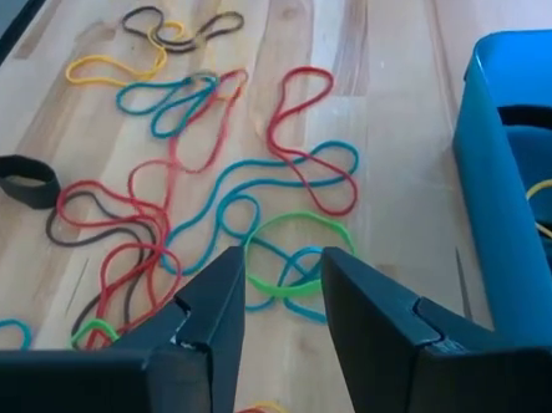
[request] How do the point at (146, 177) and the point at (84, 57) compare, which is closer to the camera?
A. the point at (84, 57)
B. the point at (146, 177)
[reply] B
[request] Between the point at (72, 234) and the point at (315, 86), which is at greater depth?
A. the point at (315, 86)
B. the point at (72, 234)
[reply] A
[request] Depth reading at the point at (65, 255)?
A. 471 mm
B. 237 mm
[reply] B
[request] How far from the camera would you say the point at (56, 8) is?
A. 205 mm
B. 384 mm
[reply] B
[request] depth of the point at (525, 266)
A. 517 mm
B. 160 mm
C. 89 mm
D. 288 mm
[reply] B
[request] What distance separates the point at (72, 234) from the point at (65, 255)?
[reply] 14 mm
